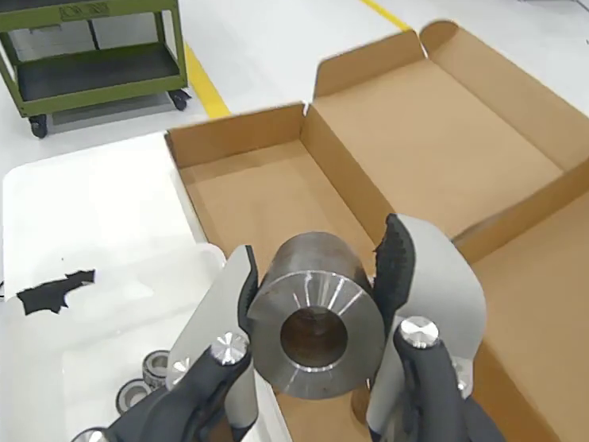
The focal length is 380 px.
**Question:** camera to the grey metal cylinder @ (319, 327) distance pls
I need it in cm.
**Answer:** 11.0

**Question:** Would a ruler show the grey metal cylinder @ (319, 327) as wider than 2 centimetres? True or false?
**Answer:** true

